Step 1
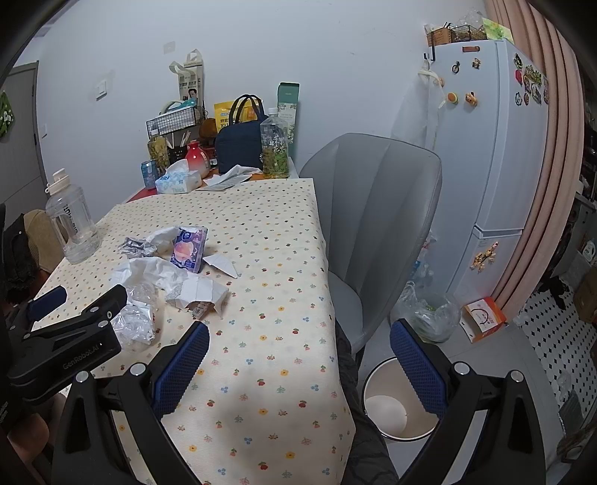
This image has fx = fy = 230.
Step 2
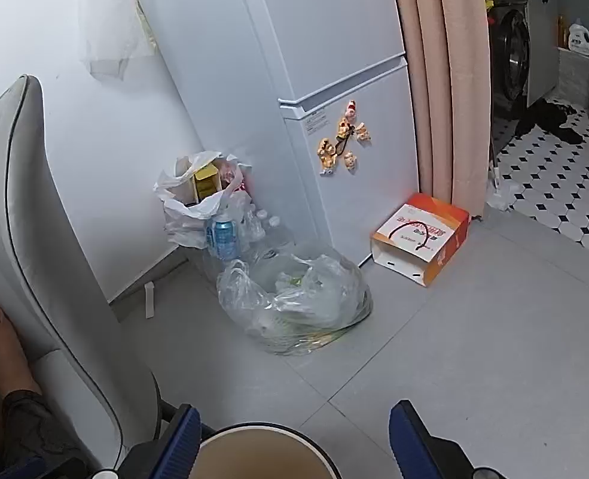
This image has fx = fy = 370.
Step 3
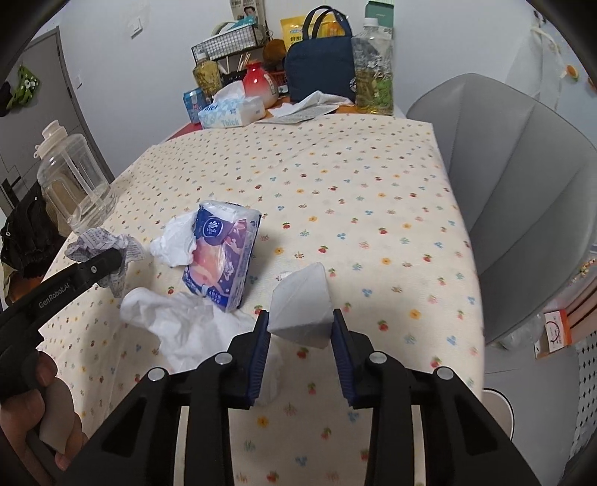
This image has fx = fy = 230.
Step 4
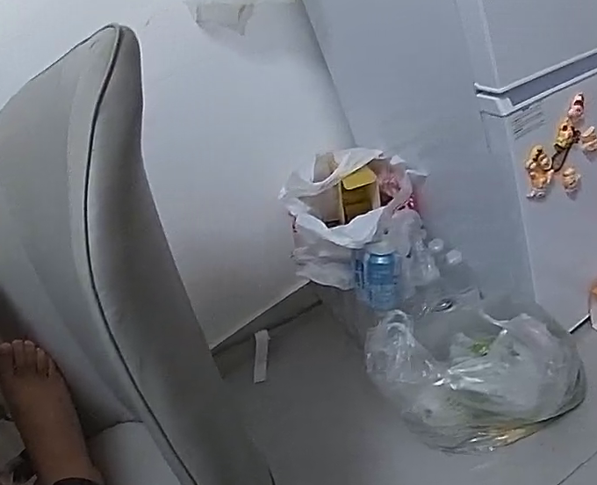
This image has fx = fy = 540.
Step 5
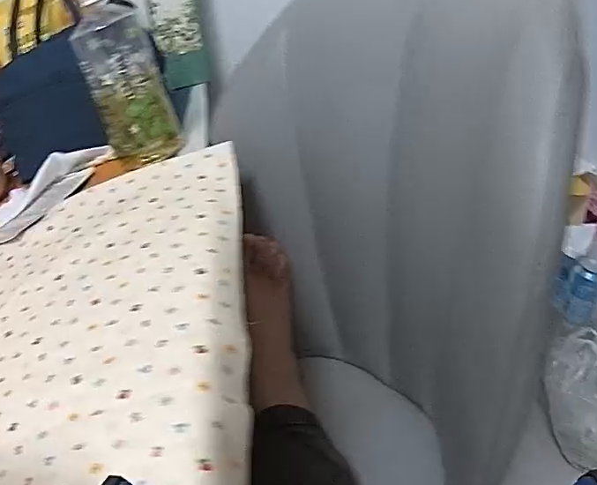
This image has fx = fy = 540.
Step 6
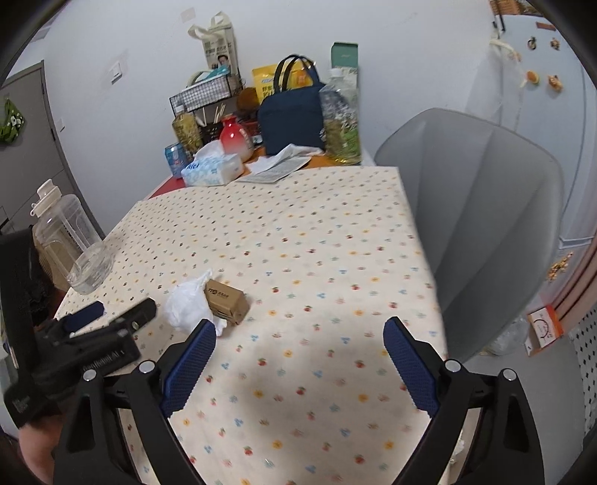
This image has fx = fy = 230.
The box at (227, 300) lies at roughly 8.6 inches from the camera.
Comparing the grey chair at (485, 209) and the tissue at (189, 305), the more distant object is the grey chair.
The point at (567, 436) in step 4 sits 33.2 inches from the camera.
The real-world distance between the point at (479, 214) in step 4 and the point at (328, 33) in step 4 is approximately 19.2 inches.
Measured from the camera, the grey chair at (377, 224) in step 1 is 23.3 inches away.
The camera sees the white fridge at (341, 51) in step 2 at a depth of 30.4 inches.
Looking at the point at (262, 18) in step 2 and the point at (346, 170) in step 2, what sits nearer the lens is the point at (262, 18) in step 2.
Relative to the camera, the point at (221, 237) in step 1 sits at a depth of 16.6 inches.
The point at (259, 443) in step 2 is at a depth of 17.5 inches.
